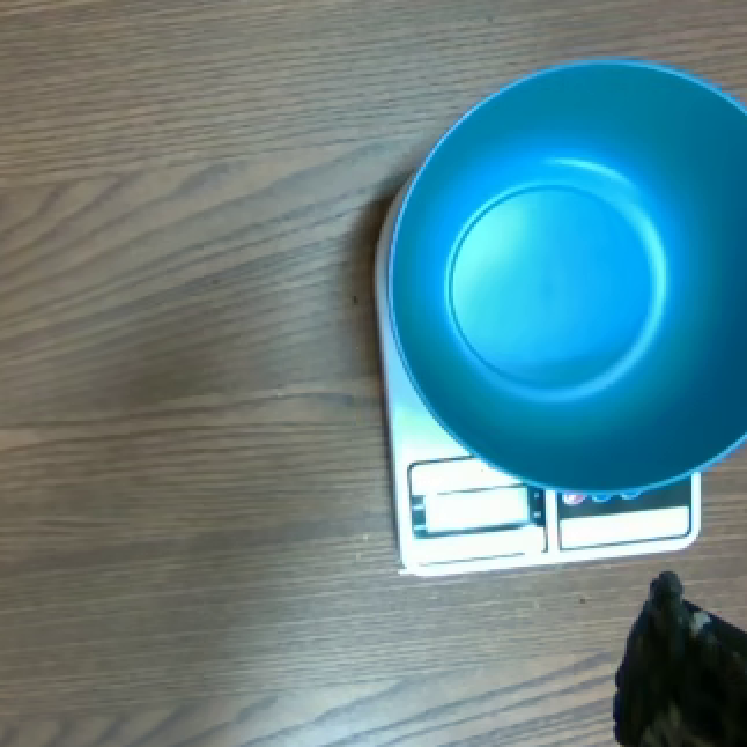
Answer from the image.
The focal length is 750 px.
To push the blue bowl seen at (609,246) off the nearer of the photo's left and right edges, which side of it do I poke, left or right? left
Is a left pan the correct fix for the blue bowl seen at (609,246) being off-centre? no
